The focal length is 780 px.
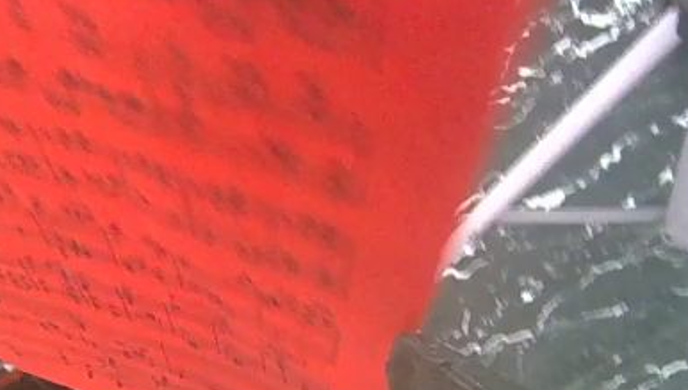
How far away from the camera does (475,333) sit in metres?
0.554

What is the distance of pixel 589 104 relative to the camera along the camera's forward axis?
0.413m

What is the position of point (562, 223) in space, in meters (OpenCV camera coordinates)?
(0.152, 0.022, 0.599)

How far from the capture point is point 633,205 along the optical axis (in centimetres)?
59.9

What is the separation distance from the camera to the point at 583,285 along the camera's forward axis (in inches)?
22.25

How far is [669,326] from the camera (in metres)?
0.537

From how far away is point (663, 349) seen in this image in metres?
0.529

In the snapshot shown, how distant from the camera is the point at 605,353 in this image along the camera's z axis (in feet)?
1.747

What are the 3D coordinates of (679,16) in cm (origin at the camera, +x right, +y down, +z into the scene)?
(14.3, -7.7, 38.1)

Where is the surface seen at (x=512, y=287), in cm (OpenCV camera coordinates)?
(11.4, 6.6, 57.2)

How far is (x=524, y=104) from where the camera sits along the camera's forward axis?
2.218ft

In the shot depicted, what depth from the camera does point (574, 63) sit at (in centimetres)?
69.4
